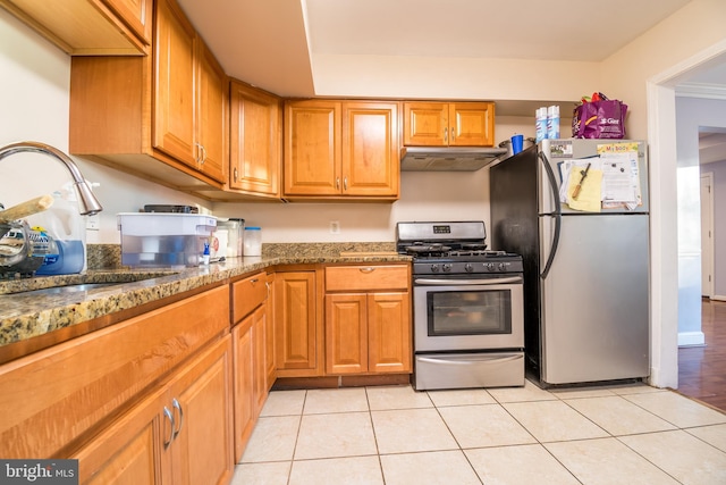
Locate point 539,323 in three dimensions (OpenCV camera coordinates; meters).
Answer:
(1.18, 0.54, 2.08)

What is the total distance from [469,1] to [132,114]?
6.40 ft

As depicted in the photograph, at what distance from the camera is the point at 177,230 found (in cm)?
142

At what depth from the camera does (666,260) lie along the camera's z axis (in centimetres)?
208

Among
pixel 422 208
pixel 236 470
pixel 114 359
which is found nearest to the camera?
pixel 114 359

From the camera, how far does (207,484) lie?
3.22 ft

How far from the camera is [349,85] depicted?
92.5 inches

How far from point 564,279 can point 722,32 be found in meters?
1.62

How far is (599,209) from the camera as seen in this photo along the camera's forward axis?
2.03 m

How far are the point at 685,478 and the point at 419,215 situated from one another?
2062mm

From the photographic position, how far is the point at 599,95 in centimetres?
222

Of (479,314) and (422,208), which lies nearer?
(479,314)

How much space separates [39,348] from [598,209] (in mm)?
2572

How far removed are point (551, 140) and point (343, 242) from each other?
66.1 inches

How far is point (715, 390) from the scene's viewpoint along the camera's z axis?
6.70 ft

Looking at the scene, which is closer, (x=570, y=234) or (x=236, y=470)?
(x=236, y=470)

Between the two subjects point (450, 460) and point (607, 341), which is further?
point (607, 341)

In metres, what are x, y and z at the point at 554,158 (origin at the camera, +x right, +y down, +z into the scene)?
(1.25, -0.55, 2.03)

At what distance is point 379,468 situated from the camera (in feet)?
4.46

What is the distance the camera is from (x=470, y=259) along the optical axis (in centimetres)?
208

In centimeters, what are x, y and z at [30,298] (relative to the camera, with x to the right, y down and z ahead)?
(-67, 11, 62)

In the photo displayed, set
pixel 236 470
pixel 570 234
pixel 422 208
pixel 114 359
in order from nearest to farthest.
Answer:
1. pixel 114 359
2. pixel 236 470
3. pixel 570 234
4. pixel 422 208

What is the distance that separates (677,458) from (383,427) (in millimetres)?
1333
